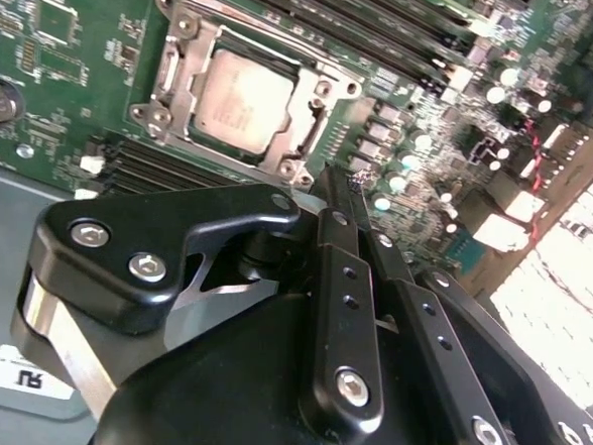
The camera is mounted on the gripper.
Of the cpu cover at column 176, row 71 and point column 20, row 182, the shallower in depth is the cpu cover at column 176, row 71.
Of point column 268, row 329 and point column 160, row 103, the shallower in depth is point column 268, row 329.
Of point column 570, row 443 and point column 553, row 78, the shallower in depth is point column 570, row 443.
